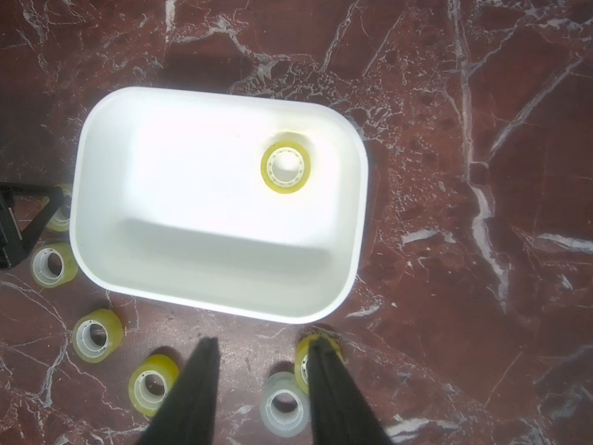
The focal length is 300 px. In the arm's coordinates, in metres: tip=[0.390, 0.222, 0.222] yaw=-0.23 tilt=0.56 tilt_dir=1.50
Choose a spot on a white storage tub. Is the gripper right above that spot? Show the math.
White storage tub: at (185, 233)
Where the gripper would land: (282, 257)
Error right in the image ≈ -0.100 m
Error up in the image ≈ 0.020 m
Image right, in the arm's axes = (cos(yaw), sin(yaw)) = (cos(-0.23), sin(-0.23)) = (0.974, -0.228)
Image up, in the arm's axes = (-sin(yaw), cos(yaw)) = (0.228, 0.974)
Move = error right × image right + error up × image up = -0.100 × (0.974, -0.228) + 0.020 × (0.228, 0.974) = (-0.093, 0.042) m
New position = tip + move = (0.390, 0.222) + (-0.093, 0.042) = (0.297, 0.264) m
Length of the move = √((-0.093)² + 0.042²) = 0.102 m
Lined up (within 0.02 m)? 0.102 ≥ 0.02, so no
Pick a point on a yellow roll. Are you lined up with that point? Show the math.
Yellow roll: at (159, 366)
Where the gripper would land: (282, 257)
Error right in the image ≈ -0.123 m
Error up in the image ≈ -0.105 m
Image right, in the arm's axes = (cos(yaw), sin(yaw)) = (cos(-0.23), sin(-0.23)) = (0.974, -0.228)
Image up, in the arm's axes = (-sin(yaw), cos(yaw)) = (0.228, 0.974)
Move = error right × image right + error up × image up = -0.123 × (0.974, -0.228) + (-0.105) × (0.228, 0.974) = (-0.144, -0.074) m
New position = tip + move = (0.390, 0.222) + (-0.144, -0.074) = (0.246, 0.148) m
Length of the move = √((-0.144)² + (-0.074)²) = 0.162 m
Lined up (within 0.02 m)? 0.162 ≥ 0.02, so no
